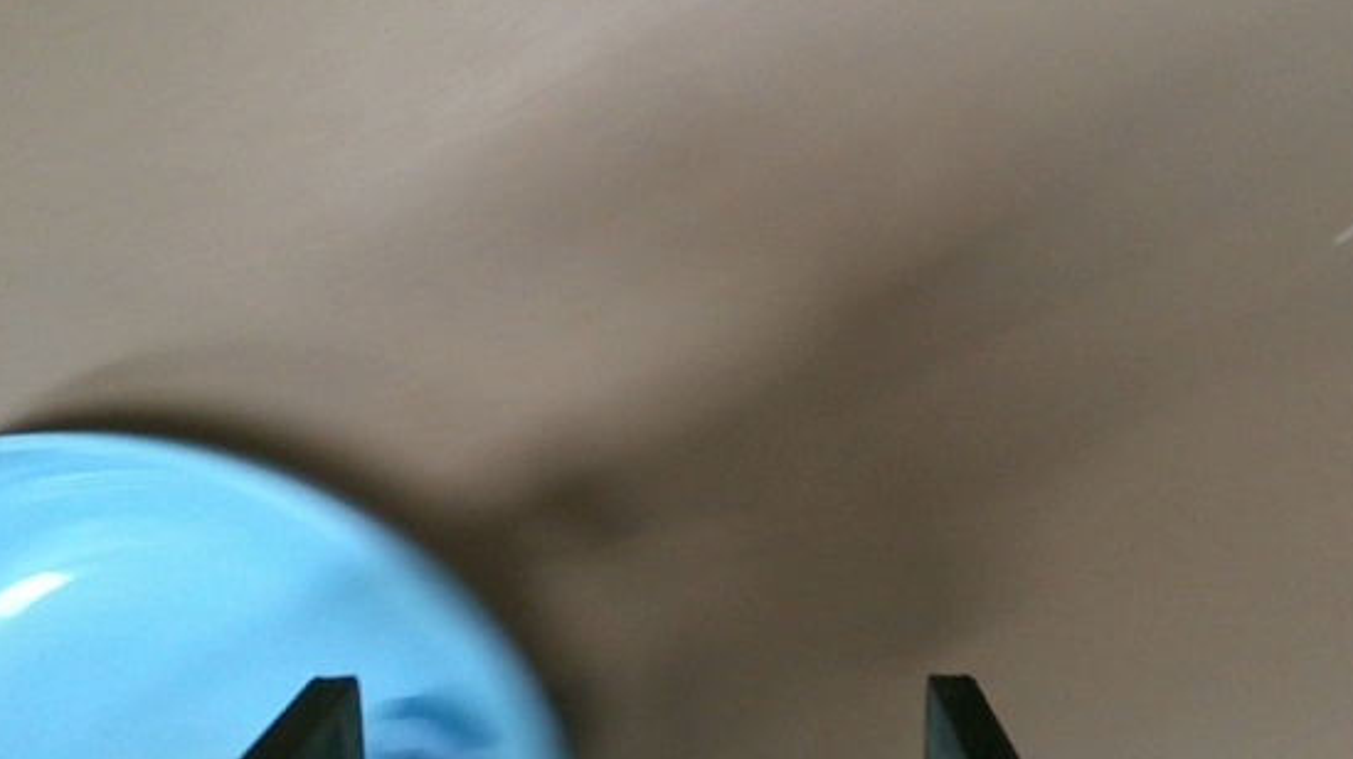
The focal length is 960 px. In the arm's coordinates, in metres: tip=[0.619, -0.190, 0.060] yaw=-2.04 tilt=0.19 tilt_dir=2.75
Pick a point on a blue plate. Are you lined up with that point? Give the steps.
Blue plate: at (126, 597)
Spot straight below the gripper: (659, 527)
Offset right in the picture ≈ -0.124 m
Offset up in the picture ≈ -0.010 m
Picture right, in the arm's axes = (cos(yaw), sin(yaw)) = (cos(-2.04), sin(-2.04)) = (-0.452, -0.892)
Picture up, in the arm's axes = (-sin(yaw), cos(yaw)) = (0.892, -0.452)
Move = offset right × picture right + offset up × picture up = -0.124 × (-0.452, -0.892) + (-0.010) × (0.892, -0.452) = (0.047, 0.115) m
New position = tip + move = (0.619, -0.190) + (0.047, 0.115) = (0.666, -0.075) m
Distance to move = √(0.047² + 0.115²) = 0.124 m
Lined up (within 0.02 m)? 0.124 ≥ 0.02, so no
